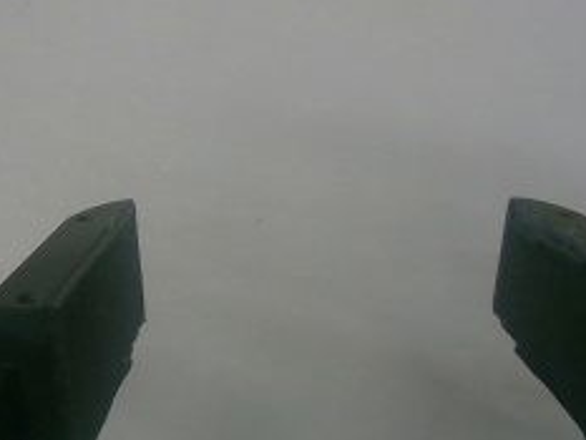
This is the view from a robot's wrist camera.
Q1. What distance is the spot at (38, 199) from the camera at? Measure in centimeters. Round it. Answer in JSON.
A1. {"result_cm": 15}

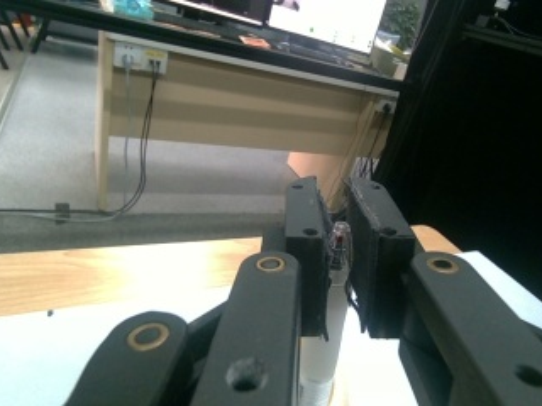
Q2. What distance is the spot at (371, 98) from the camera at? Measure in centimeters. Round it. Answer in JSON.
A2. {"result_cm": 170}

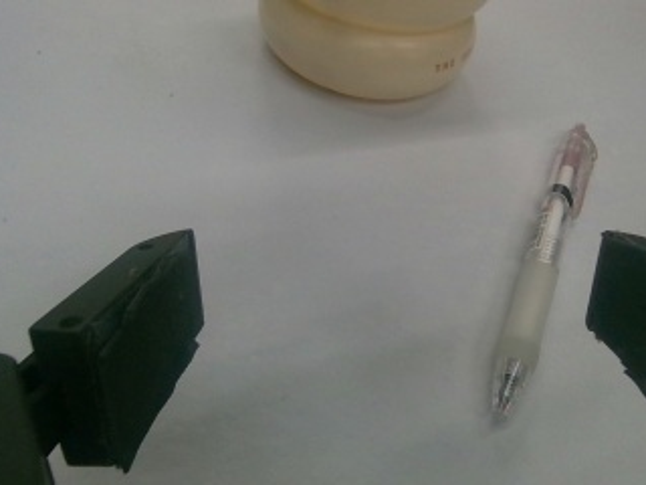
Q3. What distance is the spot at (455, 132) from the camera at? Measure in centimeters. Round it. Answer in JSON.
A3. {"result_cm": 19}

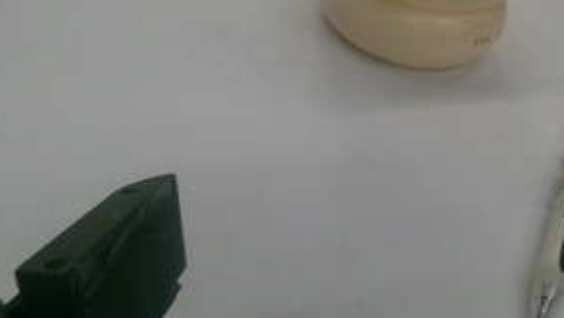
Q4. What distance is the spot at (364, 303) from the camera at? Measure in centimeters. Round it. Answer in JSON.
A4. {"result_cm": 13}

